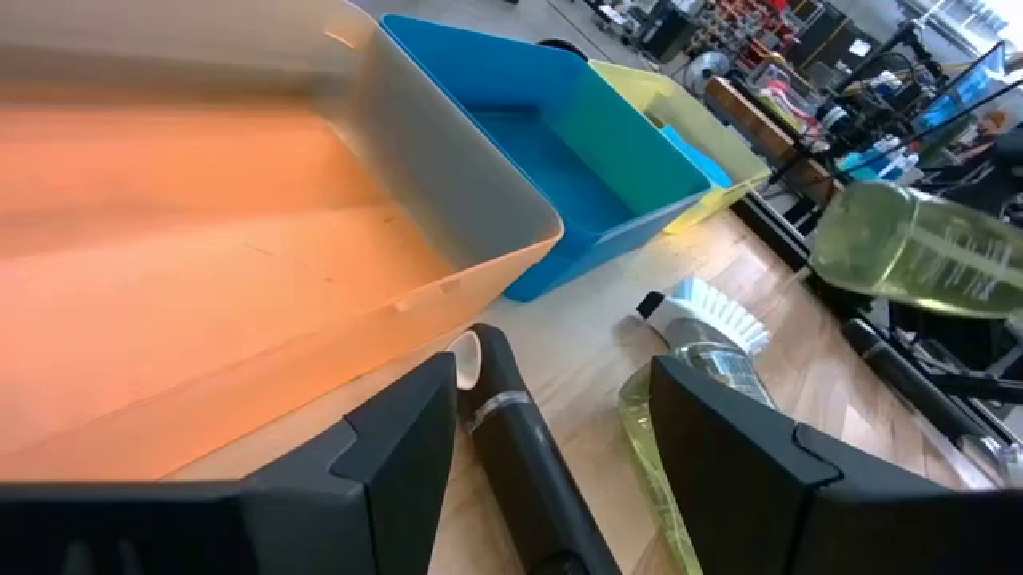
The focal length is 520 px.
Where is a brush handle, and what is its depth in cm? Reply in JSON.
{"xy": [520, 465], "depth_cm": 20.1}
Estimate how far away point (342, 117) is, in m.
0.32
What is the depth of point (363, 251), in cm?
26.8
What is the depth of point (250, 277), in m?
0.22
